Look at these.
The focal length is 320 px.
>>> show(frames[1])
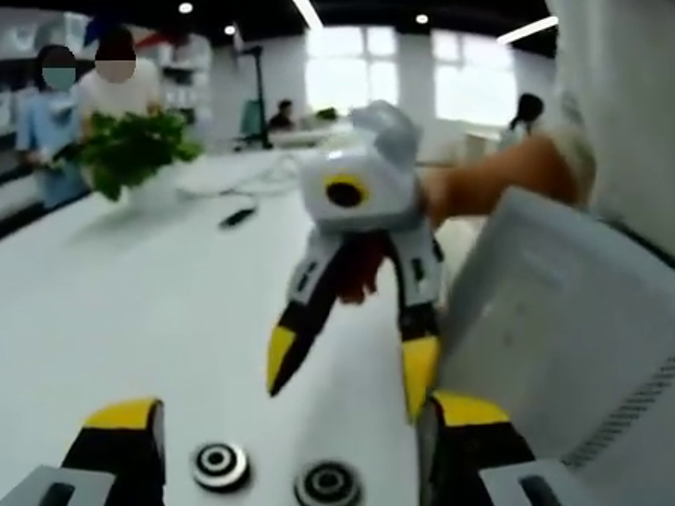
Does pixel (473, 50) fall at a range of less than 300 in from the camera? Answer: Yes.
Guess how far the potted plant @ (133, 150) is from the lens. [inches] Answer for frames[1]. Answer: 24.5
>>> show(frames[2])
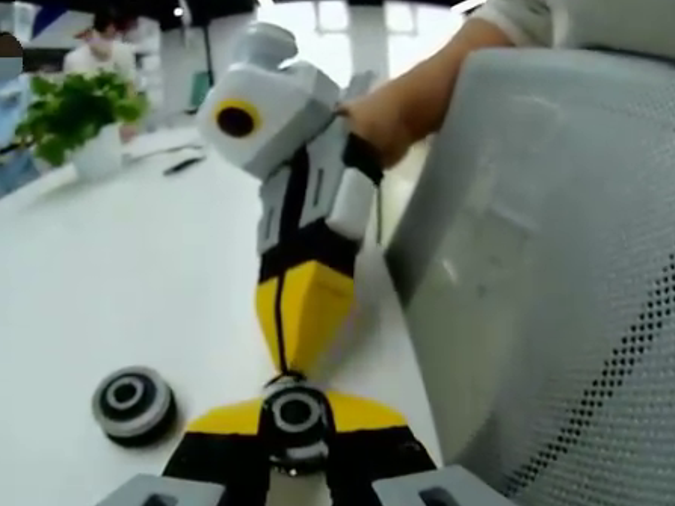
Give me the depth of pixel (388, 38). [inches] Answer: 169.5
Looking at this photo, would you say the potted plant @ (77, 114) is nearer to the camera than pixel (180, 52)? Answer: Yes.
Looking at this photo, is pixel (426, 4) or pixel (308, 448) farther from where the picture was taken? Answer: pixel (426, 4)
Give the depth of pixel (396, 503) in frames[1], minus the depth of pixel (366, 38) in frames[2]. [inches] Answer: -162.3
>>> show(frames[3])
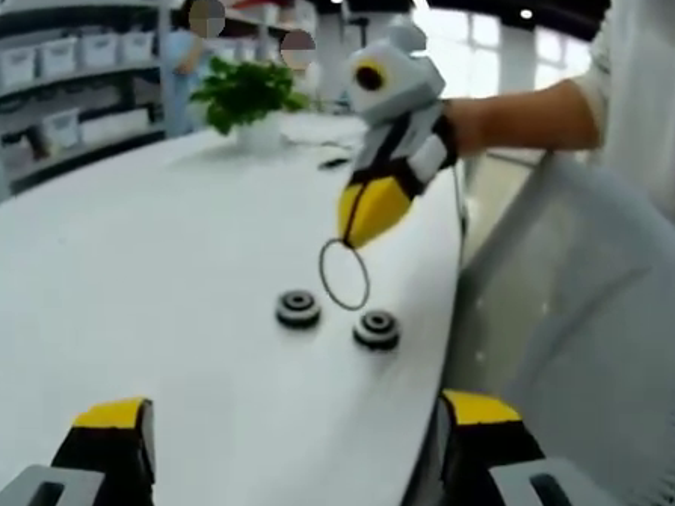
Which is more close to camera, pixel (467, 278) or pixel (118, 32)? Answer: pixel (467, 278)
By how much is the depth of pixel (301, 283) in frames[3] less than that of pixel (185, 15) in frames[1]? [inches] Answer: 116.7
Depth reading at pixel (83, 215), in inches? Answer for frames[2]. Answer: 15.2
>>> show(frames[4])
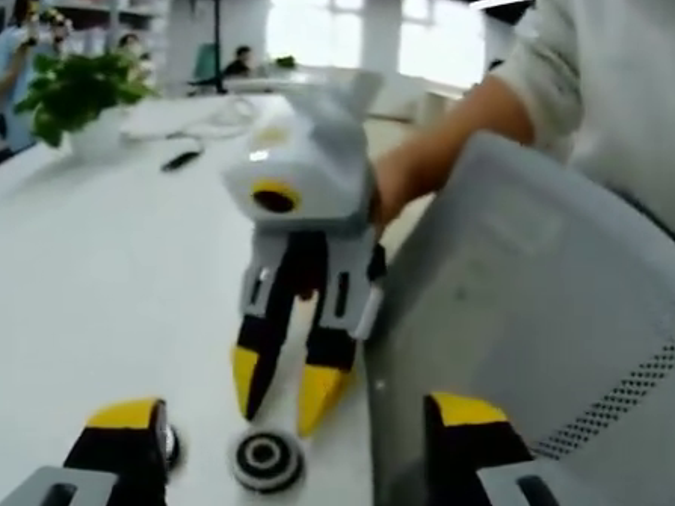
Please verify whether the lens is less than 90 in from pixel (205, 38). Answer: No.
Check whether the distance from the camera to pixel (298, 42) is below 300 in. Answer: Yes.
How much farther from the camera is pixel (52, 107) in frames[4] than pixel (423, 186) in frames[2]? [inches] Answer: 7.2
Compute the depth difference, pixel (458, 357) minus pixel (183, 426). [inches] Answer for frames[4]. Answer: 1.2
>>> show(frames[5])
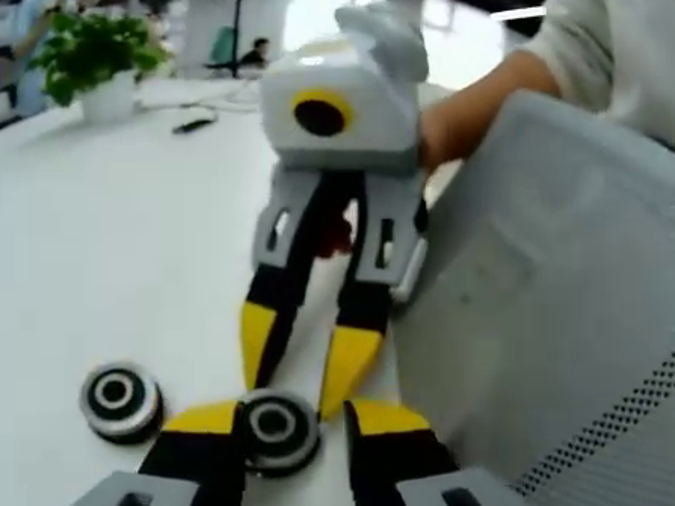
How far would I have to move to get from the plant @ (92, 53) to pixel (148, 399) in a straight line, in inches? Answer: 28.5
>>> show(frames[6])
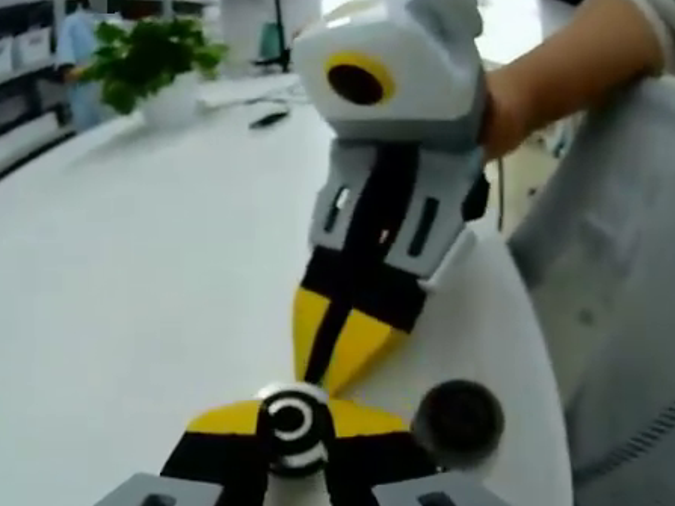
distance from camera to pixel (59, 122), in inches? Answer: 65.8
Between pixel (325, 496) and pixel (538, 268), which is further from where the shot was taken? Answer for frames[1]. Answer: pixel (538, 268)
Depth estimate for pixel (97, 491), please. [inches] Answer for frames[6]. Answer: 3.4
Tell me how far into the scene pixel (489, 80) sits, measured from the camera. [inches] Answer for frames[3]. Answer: 161.1
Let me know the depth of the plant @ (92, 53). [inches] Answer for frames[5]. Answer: 17.0
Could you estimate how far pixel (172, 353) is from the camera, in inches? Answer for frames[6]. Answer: 6.3
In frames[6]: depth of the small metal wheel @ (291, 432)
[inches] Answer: 4.5
